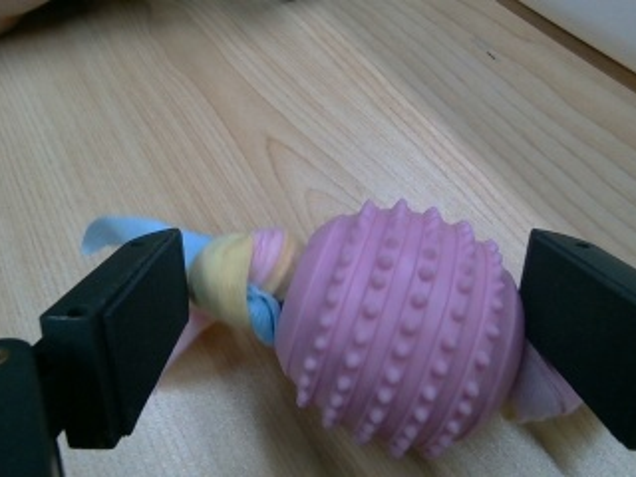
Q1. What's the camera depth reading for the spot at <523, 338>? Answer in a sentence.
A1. The z-distance from the camera to the spot at <523, 338> is 8.8cm.

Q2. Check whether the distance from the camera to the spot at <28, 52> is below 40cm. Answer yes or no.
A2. yes

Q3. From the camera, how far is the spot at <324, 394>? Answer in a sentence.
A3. From the look of it, the spot at <324, 394> is 8.4cm from the camera.

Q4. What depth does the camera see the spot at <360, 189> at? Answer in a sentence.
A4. The spot at <360, 189> is at a depth of 16.1cm.

